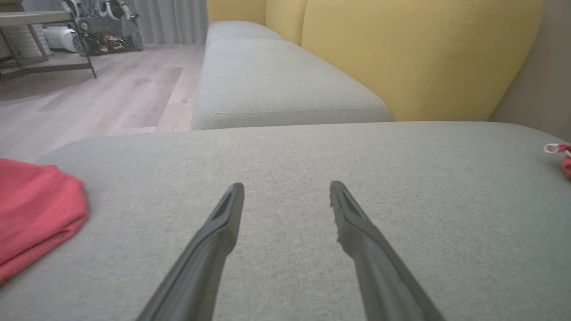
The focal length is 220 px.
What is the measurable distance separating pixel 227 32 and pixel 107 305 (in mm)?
1847

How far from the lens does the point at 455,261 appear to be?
0.620 feet

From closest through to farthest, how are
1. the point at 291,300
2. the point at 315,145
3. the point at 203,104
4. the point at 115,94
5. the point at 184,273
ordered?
the point at 184,273 < the point at 291,300 < the point at 315,145 < the point at 203,104 < the point at 115,94

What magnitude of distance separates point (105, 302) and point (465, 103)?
0.830 meters

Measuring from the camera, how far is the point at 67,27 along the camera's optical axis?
2.221 metres

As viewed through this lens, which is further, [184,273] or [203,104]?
[203,104]

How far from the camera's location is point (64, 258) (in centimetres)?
17.4

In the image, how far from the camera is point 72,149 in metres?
0.314

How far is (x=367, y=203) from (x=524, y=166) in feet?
0.977

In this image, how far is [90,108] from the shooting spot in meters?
1.239

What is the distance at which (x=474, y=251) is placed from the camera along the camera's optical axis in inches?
7.77

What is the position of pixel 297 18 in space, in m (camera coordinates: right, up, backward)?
(0.081, 1.008, -1.423)

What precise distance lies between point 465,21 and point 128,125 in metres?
1.391

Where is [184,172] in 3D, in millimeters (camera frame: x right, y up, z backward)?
(-125, -3, -267)

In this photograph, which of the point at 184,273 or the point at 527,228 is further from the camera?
the point at 527,228

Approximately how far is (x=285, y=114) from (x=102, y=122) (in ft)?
3.706

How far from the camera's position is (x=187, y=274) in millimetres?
60

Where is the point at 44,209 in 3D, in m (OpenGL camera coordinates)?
(-0.220, -0.036, -0.187)

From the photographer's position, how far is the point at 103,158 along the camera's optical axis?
0.956 ft

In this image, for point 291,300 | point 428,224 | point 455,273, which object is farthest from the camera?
point 428,224

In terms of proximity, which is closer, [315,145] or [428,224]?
[428,224]

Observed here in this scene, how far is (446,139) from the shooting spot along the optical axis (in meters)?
0.375

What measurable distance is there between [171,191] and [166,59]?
259.8 cm
